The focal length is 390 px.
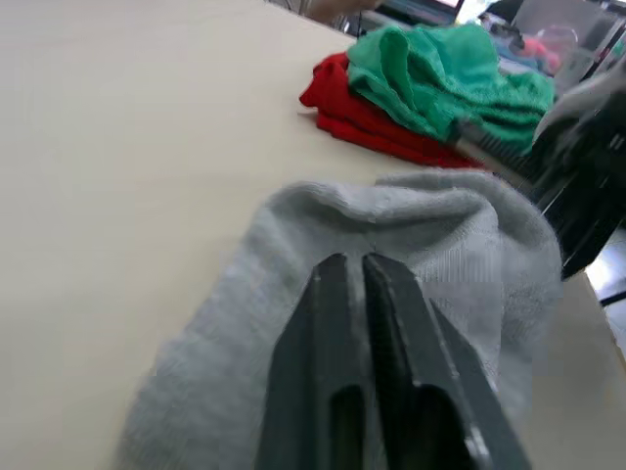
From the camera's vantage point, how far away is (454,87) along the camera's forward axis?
29.8cm

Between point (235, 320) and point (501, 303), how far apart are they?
0.07 m

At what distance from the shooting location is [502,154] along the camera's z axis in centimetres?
17.5

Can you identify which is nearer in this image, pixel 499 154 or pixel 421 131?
pixel 499 154

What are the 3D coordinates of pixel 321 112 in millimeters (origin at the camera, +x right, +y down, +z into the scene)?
(7, -97, 308)

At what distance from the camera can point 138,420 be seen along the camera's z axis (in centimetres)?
7.9

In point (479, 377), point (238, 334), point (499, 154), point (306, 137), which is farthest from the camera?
point (306, 137)

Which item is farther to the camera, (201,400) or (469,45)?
(469,45)

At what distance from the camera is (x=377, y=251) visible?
0.11 m

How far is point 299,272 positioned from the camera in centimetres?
10.5

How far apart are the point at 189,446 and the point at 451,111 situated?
283 millimetres

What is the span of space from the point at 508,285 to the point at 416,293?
0.05 metres

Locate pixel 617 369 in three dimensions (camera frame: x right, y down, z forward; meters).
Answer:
(0.153, 0.068, 0.190)

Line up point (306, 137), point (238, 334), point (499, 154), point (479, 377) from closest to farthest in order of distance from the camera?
point (479, 377), point (238, 334), point (499, 154), point (306, 137)

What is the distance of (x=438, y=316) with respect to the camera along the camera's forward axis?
0.07m

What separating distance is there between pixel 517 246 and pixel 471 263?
2.8cm

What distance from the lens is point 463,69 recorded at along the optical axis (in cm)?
35.5

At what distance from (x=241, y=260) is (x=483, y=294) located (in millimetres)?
64

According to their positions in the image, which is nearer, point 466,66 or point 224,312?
point 224,312

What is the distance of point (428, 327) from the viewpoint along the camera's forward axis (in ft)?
0.21

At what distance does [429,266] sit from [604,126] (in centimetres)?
10.7

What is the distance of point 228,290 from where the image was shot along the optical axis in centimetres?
9.8

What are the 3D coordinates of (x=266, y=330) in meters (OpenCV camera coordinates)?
(-0.011, 0.023, 0.090)
